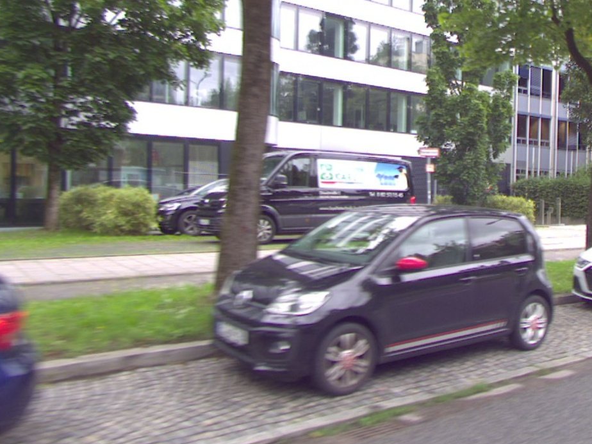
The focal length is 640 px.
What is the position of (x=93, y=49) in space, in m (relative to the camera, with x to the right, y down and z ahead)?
(-5.20, -4.39, 17.79)

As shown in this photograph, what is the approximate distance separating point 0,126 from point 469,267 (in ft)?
54.2

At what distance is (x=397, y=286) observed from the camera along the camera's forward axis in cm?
534

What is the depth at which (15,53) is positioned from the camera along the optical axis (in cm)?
1802

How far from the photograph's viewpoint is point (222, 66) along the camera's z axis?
2635cm

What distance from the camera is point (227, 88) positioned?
31.3m

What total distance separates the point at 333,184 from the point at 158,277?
7.23 meters

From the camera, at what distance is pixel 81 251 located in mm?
12899

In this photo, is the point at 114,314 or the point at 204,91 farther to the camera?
the point at 204,91

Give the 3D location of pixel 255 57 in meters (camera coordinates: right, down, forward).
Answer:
(-0.42, -1.77, 7.24)

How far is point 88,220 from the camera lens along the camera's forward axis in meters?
19.4

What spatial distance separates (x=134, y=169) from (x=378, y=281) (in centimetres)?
2142

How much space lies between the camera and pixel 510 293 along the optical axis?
609 cm

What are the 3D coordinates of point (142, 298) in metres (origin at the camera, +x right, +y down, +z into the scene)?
(-1.67, 0.82, 7.58)

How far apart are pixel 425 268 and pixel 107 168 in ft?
67.8

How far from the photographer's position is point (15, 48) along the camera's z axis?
18.0 meters

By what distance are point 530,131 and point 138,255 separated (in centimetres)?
3561

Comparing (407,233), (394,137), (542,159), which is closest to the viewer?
(407,233)

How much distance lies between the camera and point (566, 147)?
134 ft

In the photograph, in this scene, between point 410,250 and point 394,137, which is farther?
point 394,137

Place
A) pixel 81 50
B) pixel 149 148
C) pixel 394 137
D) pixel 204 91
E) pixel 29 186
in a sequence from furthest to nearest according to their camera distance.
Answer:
1. pixel 394 137
2. pixel 204 91
3. pixel 149 148
4. pixel 29 186
5. pixel 81 50

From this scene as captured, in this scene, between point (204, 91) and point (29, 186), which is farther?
point (204, 91)

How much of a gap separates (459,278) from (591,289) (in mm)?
3891
